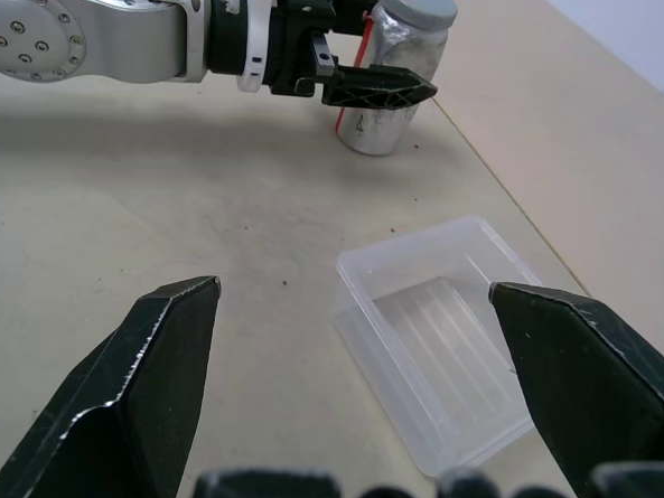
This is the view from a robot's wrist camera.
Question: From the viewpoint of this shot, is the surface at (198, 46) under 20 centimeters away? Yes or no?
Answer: No

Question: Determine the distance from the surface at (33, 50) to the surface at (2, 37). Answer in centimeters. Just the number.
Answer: 1.3

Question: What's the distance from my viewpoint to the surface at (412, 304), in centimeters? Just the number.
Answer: 26.4

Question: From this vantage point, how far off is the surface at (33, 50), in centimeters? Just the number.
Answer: 21.6

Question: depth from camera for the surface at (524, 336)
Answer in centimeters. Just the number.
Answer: 9.1

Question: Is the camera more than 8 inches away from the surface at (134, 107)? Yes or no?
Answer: Yes

